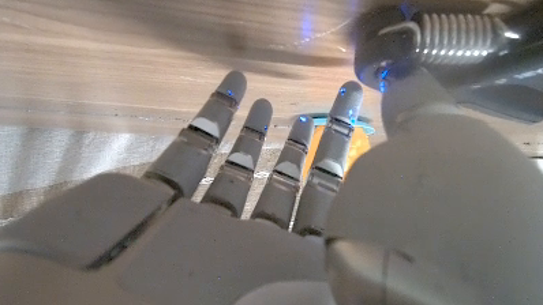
From this vantage point, how far off is the point at <314, 15>? [meters] Just the number. -> 0.120
Can you tell how far the metal spring @ <449, 30> is from the camera? [meters] Just the number. -> 0.097
Which of the point at <199, 64> or the point at <349, 27> is the shorter distance from the camera? -> point at <349, 27>
How far do you reckon the metal spring @ <449, 30> is from the point at <349, 27>? [meters] Just the number. -> 0.041
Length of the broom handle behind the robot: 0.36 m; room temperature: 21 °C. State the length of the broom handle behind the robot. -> The broom handle behind the robot is 0.36 m long.
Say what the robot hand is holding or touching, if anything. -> The thumb appears to be at or against the dark object with the ribbed, coil-like part, but the hand isn't clearly gripping anything.
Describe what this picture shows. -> A grey robotic hand with its fingers spread is seen close up over a light wooden surface, with a dark object with a ribbed, coil-like part at the upper right and something orange with a blue rim behind the fingers.
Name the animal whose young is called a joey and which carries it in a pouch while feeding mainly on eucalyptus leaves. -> The koala
